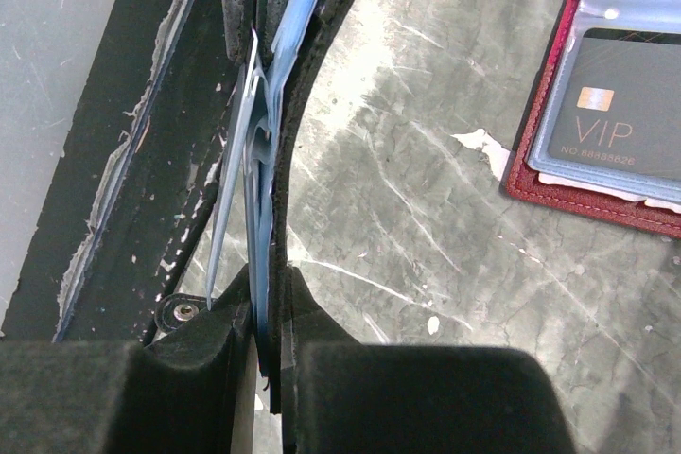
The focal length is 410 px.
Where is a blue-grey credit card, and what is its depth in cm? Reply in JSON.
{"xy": [609, 146], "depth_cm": 16.1}
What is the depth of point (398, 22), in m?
0.201
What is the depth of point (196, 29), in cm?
24.4
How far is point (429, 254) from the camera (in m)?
0.195
